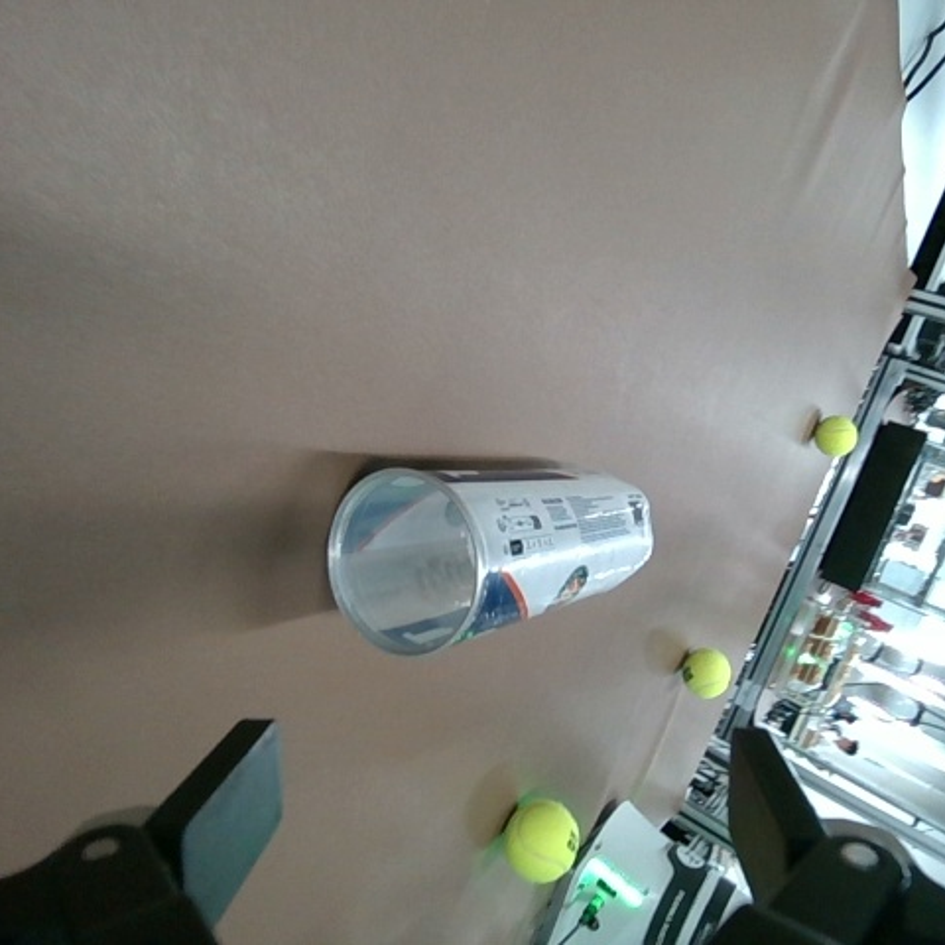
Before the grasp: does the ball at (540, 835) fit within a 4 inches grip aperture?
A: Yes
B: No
A
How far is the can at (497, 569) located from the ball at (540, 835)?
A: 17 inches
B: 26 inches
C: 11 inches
A
